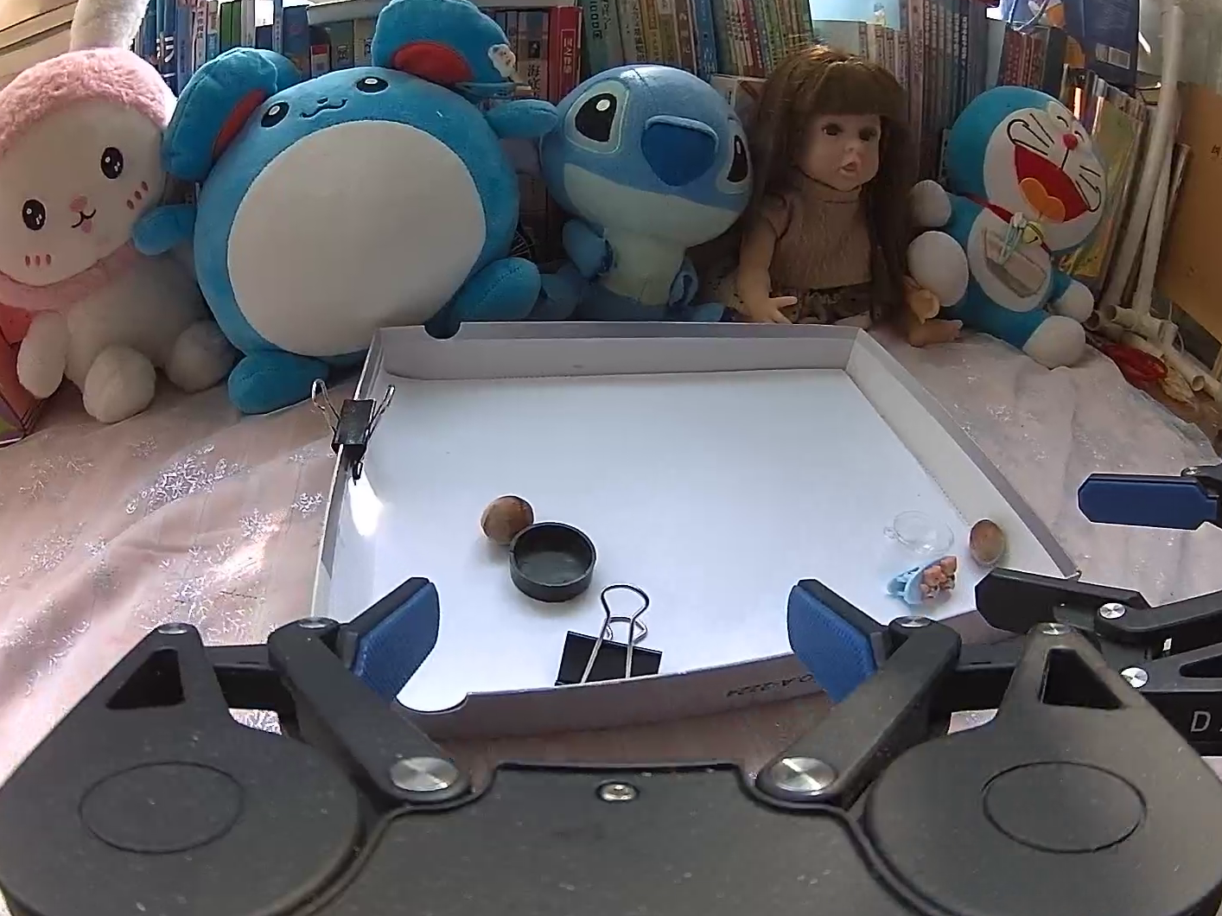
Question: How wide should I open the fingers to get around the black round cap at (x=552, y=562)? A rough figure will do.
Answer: Around 3cm.

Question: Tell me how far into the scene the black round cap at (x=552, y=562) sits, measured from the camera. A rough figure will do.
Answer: Around 25cm.

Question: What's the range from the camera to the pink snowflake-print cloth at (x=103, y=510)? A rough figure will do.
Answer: Around 25cm.

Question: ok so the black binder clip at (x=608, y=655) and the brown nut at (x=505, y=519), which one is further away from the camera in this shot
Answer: The brown nut.

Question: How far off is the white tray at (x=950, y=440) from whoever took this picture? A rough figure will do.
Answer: Around 31cm.

